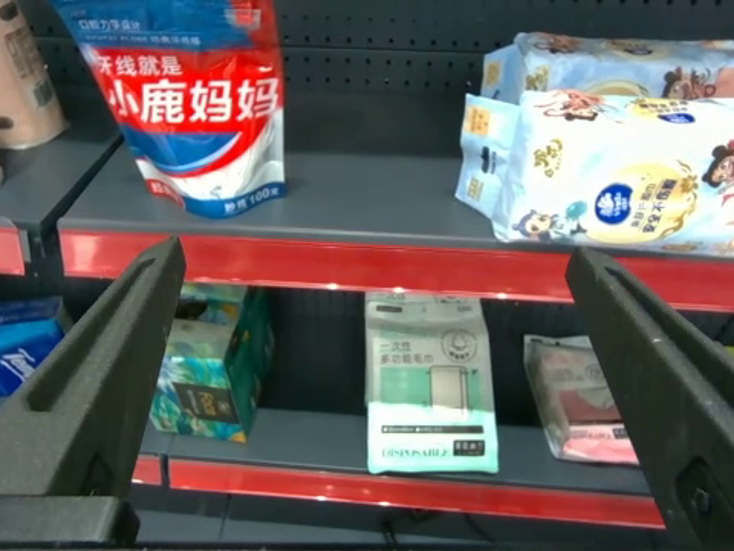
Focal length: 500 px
Figure out whether point (698, 274) or point (447, 421) is nearer the camera.
Answer:
point (698, 274)
Tell me the distance between the camera and point (659, 280). Use centimetres. Roughly is fine.
Answer:
approximately 40 cm
20 cm — is point (546, 147) closer than that to the camera? (yes/no)
Answer:
no
distance camera point (427, 489)
Use centimetres. Roughly is fine.
Answer:
approximately 64 cm
Measure the straight-line distance from point (659, 280) to point (698, 274). Use centimetres. Roughly is fine.
Answer:
approximately 3 cm
Please give distance of point (566, 179) from point (447, 421). Use centimetres. Roughly is fine.
Answer:
approximately 39 cm
How far is point (566, 179) from where the picture was taken (centimetres)? Roughly is fine.
Answer:
approximately 35 cm
